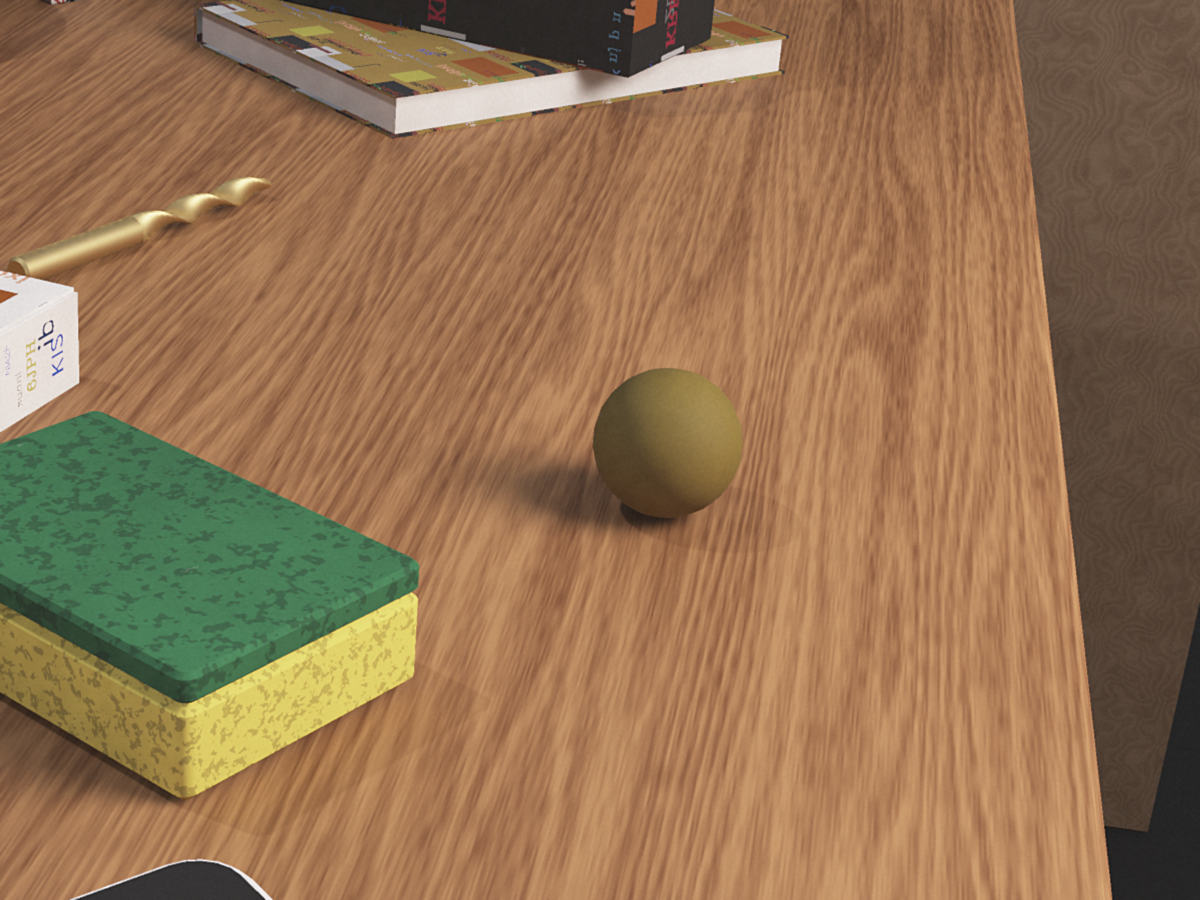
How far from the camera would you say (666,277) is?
61.2cm

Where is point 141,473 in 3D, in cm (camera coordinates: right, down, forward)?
(-8.7, 0.4, 42.2)

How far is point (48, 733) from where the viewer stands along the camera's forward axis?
15.20 inches

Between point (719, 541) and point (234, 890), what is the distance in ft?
0.539

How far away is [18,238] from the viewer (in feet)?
1.964

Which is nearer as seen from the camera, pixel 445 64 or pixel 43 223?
pixel 43 223

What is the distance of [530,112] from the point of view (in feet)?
2.421

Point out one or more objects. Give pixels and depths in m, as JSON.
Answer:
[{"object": "ball", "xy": [667, 442], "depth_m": 0.461}]

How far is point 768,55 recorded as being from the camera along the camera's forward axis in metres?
0.804

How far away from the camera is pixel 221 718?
36.9cm

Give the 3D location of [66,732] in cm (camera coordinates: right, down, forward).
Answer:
(-9.3, 4.9, 38.7)

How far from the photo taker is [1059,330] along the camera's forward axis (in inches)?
70.54

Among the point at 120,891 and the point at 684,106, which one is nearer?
the point at 120,891

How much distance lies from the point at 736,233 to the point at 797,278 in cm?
3.7

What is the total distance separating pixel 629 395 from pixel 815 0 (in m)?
0.489

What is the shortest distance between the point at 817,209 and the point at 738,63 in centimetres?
13.7

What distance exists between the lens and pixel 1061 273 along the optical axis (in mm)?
1772

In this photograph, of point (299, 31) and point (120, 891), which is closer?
point (120, 891)
